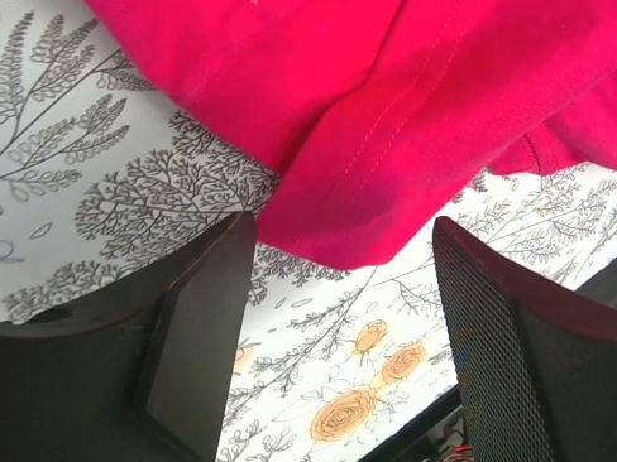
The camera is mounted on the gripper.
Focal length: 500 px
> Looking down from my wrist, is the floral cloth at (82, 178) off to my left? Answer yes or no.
Yes
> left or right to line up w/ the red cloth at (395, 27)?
Right
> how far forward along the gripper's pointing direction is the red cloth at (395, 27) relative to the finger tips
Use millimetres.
Around 44 millimetres
